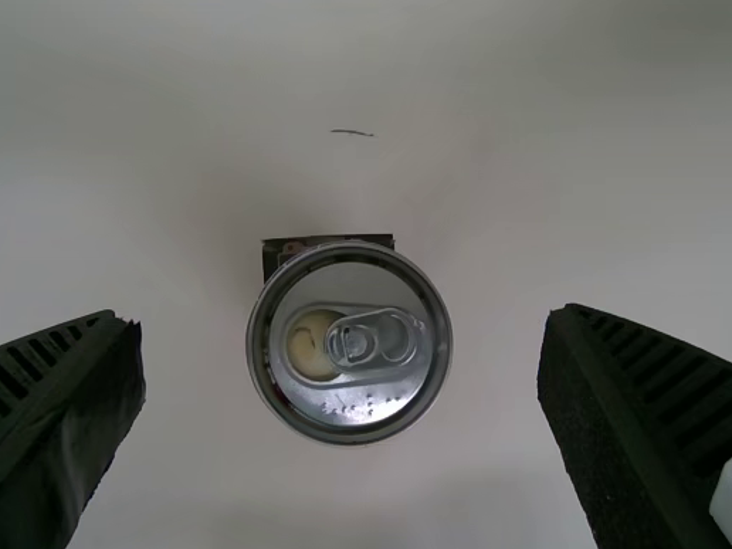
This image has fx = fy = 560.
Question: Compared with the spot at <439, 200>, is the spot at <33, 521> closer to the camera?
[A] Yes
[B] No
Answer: [A] Yes

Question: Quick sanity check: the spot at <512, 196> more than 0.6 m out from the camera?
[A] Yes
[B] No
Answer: [B] No

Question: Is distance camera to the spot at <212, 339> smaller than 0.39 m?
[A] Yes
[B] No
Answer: [A] Yes

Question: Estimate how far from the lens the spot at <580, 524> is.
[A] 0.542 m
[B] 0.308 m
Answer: [B] 0.308 m

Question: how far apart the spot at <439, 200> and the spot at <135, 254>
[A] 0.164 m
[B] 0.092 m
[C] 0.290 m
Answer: [A] 0.164 m

